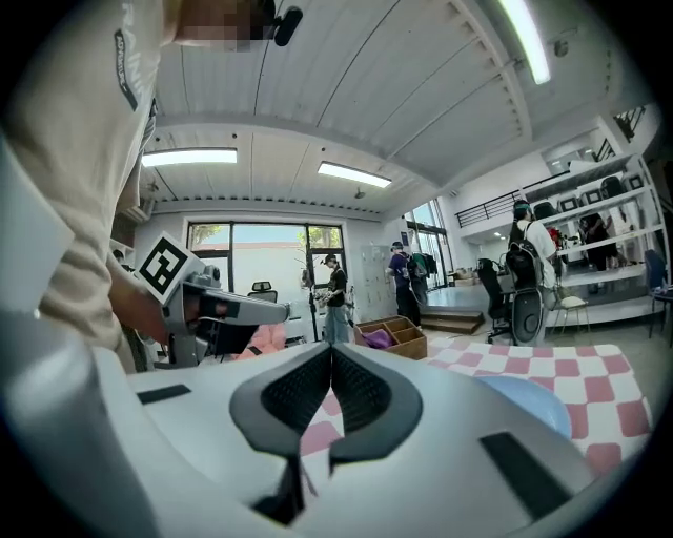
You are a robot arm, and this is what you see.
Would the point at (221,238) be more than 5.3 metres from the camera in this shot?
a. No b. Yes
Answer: a.
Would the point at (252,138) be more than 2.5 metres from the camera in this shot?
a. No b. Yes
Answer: a.
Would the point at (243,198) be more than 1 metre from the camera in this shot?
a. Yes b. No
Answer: a.
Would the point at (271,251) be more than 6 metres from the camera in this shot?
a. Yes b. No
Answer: b.
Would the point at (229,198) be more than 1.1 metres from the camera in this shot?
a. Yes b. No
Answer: a.
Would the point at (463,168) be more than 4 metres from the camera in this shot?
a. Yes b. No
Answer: b.
